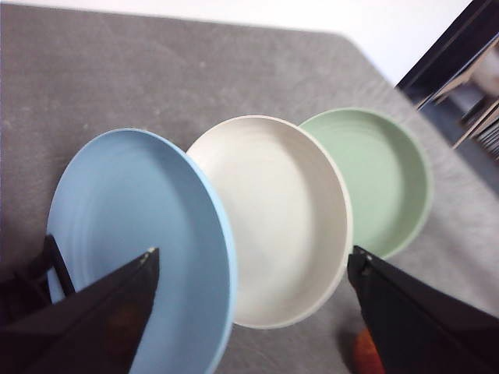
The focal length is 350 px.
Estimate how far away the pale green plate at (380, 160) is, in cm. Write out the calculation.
True size ~ 17.7 cm
Edges: (348, 108), (409, 242)
Apparent size = sqrt((409 - 348)**2 + (242 - 108)**2) = 147 px
Depth = focal length * true size / apparent size = 350 * 17.7 / 147 = 42.1 cm
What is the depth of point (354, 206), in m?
0.449
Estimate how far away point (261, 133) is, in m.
0.349
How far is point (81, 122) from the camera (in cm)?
45.2
